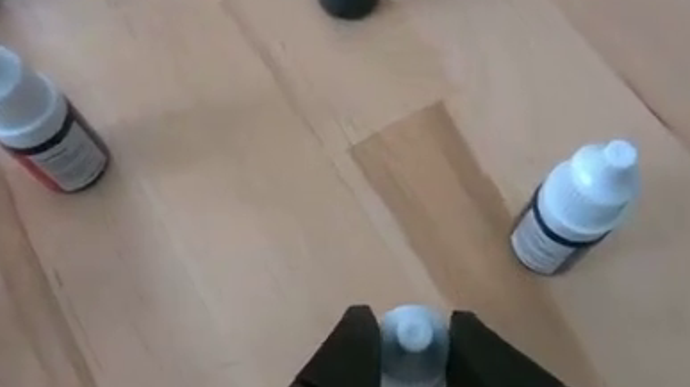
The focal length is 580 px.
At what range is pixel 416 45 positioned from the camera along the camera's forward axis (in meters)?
0.174

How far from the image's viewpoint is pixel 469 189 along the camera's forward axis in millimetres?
153

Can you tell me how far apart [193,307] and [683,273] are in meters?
0.124

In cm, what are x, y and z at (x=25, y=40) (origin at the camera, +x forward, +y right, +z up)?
(17.9, -9.4, 4.5)

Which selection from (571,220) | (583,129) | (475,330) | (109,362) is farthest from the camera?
(583,129)

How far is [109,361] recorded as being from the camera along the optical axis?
0.138m

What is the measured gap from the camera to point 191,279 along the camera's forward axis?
146mm

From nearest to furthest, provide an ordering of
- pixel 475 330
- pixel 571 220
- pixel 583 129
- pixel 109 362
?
1. pixel 475 330
2. pixel 571 220
3. pixel 109 362
4. pixel 583 129

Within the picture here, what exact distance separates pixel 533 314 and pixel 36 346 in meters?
0.122

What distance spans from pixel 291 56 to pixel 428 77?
0.041 meters

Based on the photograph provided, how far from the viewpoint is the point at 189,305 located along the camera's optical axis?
143 mm

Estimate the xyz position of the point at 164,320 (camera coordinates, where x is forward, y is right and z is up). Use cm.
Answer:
(14.2, -4.4, -3.1)

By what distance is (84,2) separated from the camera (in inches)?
7.26

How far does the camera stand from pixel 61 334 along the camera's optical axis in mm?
142

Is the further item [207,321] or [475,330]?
[207,321]

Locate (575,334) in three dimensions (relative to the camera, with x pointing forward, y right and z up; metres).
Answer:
(0.135, 0.056, -0.034)

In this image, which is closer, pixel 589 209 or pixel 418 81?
pixel 589 209

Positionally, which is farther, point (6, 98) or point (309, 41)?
point (309, 41)

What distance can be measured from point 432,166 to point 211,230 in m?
0.061

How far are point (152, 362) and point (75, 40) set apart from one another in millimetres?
101

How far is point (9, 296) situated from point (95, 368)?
0.030 meters

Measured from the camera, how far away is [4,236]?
153 millimetres

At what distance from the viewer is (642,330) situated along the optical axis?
0.444ft
